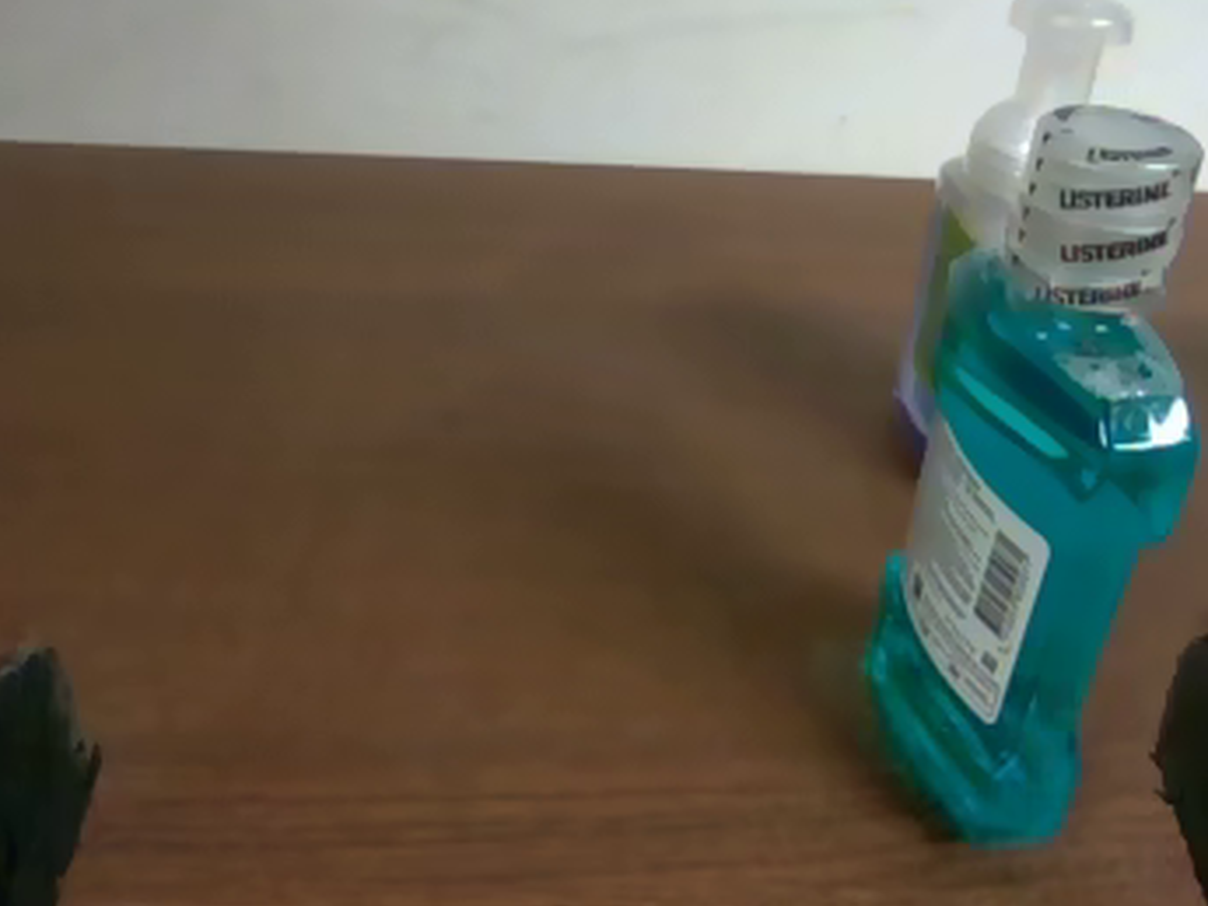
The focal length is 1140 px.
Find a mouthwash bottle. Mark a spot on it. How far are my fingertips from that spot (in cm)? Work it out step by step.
Where the fingertips would meet: at (625, 701), depth ≈ 9.5 cm
Mouthwash bottle: at (1059, 466), depth ≈ 22.6 cm
Ahead = object depth − fingertip depth = 22.6 − 9.5 = 13.1 cm
Right of the fingertips ≈ 8.5 cm
Down from the fingertips ≈ 0.0 cm
Distance = √(ahead² + right² + down²) = √(13.1² + 8.5² + 0.0²) = 15.6 cm
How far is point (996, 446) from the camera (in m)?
0.238
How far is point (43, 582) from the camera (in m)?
0.331
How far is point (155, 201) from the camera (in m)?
0.560
